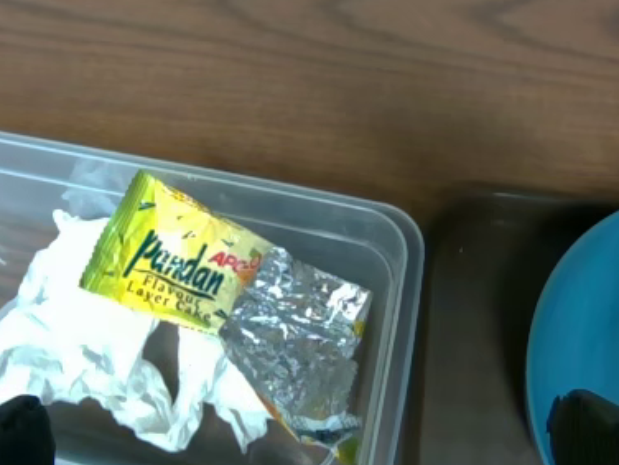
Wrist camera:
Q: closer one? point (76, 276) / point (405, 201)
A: Point (76, 276).
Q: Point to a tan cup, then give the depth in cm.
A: I don't see any tan cup in this image.
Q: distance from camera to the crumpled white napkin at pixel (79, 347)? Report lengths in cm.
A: About 25.3 cm.
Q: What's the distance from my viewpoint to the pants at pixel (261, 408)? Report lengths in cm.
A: I don't see any pants in this image.
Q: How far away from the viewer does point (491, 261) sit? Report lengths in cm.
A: About 31.1 cm.
